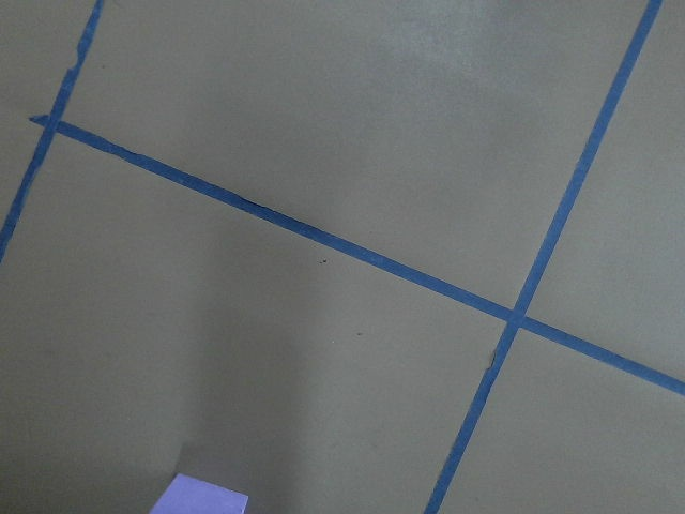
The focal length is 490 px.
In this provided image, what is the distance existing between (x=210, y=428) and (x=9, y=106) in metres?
0.303

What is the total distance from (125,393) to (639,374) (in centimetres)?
41.2

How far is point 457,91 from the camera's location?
39.0 centimetres

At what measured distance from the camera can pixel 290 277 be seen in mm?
394

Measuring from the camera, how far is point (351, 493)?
0.399m

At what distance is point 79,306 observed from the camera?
396mm

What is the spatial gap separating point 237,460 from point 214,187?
220mm

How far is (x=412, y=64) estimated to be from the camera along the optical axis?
0.390 m

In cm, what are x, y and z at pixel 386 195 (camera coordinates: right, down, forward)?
(3.4, -4.8, 39.3)

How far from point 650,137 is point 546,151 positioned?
0.083 m

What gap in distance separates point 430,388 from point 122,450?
0.253m

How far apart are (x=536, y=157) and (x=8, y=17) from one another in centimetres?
43.4

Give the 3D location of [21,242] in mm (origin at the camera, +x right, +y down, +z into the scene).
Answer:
(-257, -10, 394)

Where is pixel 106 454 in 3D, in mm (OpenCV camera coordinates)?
(-192, 161, 399)

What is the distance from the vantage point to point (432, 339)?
39.5 cm

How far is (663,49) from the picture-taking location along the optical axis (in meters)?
0.388

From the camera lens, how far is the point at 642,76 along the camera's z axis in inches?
15.32

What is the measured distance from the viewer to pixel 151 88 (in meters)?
0.391
